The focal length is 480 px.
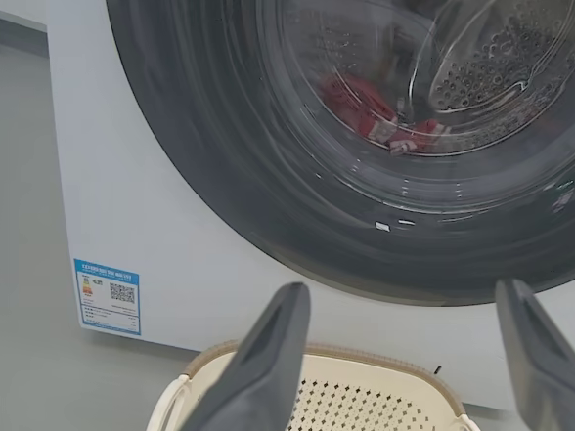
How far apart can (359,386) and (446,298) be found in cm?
13.8

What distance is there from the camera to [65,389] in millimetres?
526

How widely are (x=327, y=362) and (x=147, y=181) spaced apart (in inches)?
8.95

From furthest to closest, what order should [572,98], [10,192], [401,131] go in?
[10,192]
[401,131]
[572,98]

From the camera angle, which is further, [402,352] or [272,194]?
[402,352]

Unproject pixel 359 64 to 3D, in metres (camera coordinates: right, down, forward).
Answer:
(0.063, -0.131, 0.418)

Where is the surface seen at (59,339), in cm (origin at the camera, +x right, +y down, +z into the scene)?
(-24.4, 13.7, 57.2)

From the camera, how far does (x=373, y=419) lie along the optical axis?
48.6 cm

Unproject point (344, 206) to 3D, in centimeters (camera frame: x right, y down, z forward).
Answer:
(4.6, -0.6, 37.9)

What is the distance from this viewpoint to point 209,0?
33.4 cm

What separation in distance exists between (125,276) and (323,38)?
0.945 feet

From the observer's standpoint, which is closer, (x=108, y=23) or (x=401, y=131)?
(x=108, y=23)

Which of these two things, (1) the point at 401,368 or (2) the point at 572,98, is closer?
(2) the point at 572,98

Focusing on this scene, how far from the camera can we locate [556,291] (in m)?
0.424

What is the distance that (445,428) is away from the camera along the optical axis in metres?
0.427

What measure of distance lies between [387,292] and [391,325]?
0.312 feet

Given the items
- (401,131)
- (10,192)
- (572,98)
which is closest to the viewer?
(572,98)

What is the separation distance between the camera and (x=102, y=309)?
1.735 feet

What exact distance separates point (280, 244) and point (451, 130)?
19.3 centimetres

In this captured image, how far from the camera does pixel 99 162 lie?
425mm

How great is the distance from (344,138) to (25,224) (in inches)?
19.24

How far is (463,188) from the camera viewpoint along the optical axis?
15.45 inches

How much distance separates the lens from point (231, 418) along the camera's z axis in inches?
2.89
